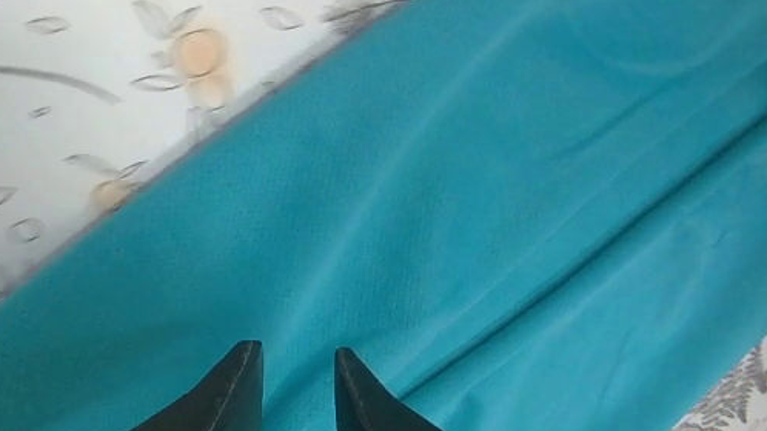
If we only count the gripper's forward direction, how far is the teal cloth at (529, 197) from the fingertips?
The teal cloth at (529, 197) is 71mm ahead.
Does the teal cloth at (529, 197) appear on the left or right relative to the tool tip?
Easy: right.
